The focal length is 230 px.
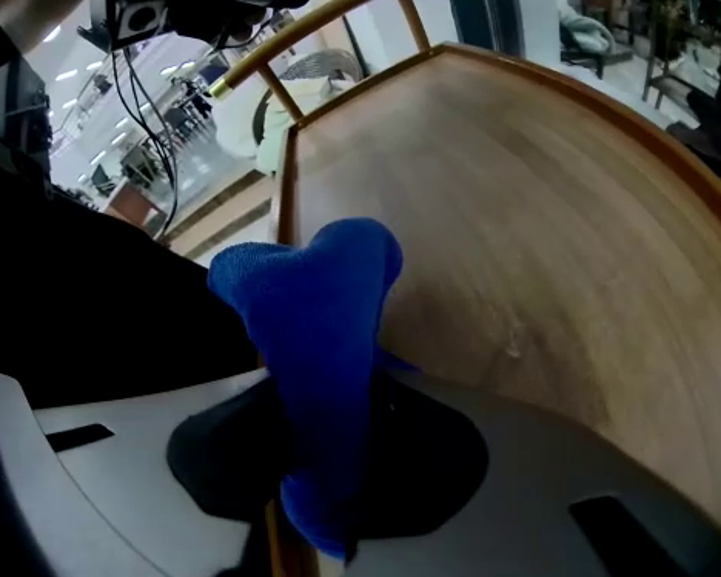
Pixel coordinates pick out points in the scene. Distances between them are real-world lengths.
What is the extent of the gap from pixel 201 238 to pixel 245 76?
1.65 meters

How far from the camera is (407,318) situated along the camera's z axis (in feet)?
0.41

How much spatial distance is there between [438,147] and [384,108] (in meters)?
0.12

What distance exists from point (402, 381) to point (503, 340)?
0.05 meters

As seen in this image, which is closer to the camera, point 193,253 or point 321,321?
point 321,321

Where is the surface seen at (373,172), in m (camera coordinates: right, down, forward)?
(0.013, -0.101, 0.187)

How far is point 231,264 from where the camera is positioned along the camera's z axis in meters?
0.09

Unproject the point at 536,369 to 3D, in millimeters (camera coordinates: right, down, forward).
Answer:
(76, 37, 90)

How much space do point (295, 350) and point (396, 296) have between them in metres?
0.07

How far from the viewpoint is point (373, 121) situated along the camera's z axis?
227mm

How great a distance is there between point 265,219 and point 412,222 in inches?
58.33

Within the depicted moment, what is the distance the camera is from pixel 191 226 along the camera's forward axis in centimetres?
168.8

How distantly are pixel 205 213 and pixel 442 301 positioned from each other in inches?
82.99

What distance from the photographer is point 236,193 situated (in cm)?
154.6

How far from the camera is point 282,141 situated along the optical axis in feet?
0.92

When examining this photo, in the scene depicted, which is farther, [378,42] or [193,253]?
[193,253]

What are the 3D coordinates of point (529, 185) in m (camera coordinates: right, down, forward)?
(0.106, -0.059, 0.121)

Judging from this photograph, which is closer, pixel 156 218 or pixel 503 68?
pixel 503 68

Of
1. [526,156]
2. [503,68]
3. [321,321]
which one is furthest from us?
[503,68]

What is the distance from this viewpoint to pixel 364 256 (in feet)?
0.33

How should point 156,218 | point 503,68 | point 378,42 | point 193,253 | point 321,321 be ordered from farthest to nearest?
1. point 156,218
2. point 193,253
3. point 378,42
4. point 503,68
5. point 321,321

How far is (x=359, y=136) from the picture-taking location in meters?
0.22

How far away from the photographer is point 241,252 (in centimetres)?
9.6
